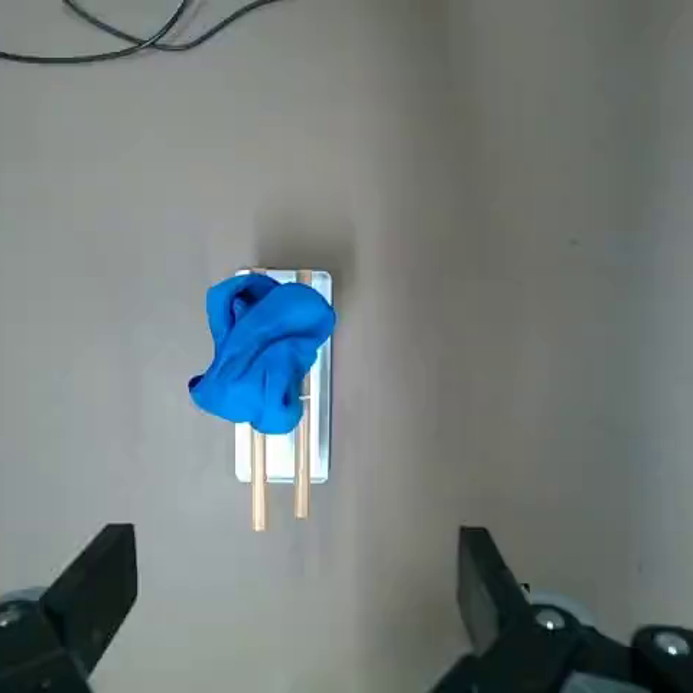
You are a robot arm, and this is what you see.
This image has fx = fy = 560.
- the blue rag at pixel 267,325 distance from fingertips: 31.6 centimeters
